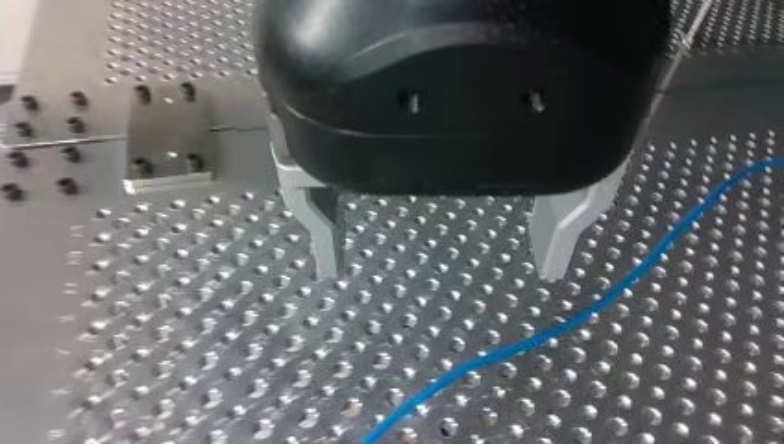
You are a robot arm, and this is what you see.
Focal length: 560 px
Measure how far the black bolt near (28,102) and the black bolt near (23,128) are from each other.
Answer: ~2.8 cm
